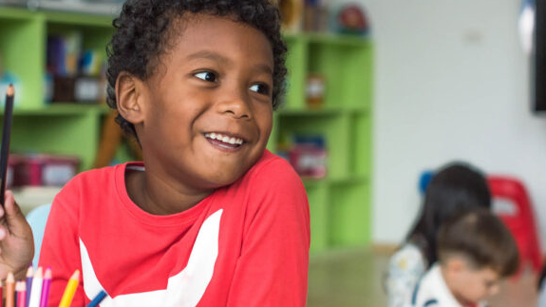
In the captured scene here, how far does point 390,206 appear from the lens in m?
5.69

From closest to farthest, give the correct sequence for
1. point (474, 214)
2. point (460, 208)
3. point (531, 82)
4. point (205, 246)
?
point (205, 246) < point (474, 214) < point (460, 208) < point (531, 82)

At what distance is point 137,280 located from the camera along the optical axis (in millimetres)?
970

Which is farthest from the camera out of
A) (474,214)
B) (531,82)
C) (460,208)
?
(531,82)

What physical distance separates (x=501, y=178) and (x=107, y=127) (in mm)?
2141

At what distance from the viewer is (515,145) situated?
17.5 feet

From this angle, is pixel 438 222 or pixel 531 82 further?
pixel 531 82

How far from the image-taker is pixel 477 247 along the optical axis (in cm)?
196

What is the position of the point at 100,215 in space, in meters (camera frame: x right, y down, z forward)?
(-0.17, 0.06, 1.00)

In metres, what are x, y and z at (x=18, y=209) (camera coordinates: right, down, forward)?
(-0.21, 0.05, 0.85)

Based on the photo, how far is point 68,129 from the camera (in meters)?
4.32

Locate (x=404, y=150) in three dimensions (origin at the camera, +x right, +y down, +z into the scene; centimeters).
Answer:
(73, -2, 567)

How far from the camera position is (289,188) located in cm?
97

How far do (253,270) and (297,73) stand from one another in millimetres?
4339

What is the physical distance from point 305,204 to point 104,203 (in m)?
0.20

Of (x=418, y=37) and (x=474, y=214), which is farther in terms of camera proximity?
(x=418, y=37)

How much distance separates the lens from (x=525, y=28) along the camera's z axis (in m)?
5.17

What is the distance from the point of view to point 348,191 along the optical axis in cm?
580

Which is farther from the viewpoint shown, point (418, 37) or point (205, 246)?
point (418, 37)

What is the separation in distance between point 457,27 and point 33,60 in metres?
2.46

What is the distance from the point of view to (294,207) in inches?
37.7

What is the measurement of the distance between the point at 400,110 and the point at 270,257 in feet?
15.9

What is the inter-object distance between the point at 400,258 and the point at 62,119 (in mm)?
2255
